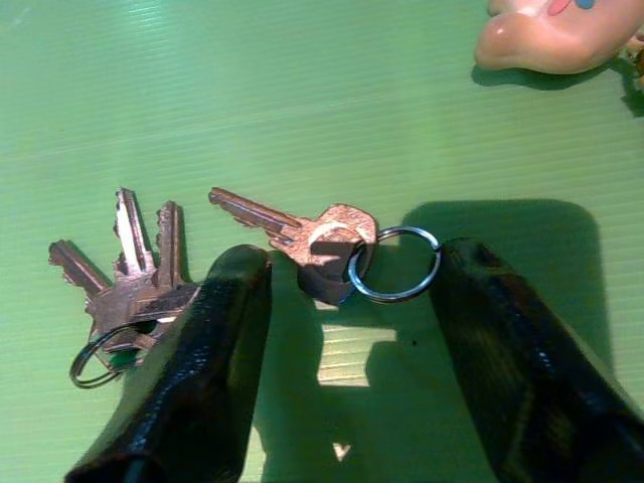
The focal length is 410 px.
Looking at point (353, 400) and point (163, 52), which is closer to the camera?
point (353, 400)

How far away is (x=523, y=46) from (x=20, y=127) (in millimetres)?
160

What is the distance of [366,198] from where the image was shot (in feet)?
0.372

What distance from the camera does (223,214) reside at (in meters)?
0.119

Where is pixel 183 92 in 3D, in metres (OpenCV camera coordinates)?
(-0.045, -0.048, 0.132)

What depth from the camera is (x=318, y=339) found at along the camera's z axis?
0.107 m

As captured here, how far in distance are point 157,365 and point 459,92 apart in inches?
4.10

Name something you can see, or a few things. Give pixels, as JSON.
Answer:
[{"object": "steel split ring", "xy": [405, 296]}, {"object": "small ring", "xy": [84, 360]}]

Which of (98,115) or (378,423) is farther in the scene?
(98,115)

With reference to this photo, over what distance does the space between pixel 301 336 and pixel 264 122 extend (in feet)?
0.210

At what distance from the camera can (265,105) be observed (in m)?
0.124

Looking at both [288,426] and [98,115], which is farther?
[98,115]

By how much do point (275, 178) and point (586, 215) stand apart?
84 millimetres

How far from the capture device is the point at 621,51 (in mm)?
103

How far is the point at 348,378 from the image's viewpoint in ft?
0.338

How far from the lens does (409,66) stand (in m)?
0.120

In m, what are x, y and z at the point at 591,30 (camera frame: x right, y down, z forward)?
(0.061, -0.047, 0.092)

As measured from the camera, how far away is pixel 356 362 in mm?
104
